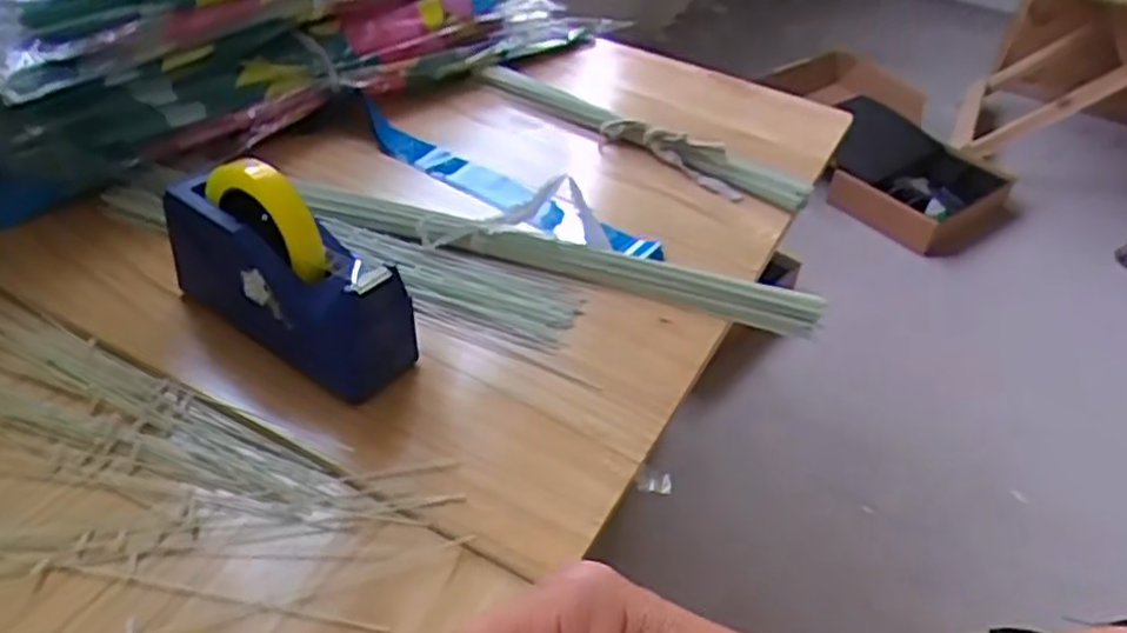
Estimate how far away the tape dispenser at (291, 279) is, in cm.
61.8
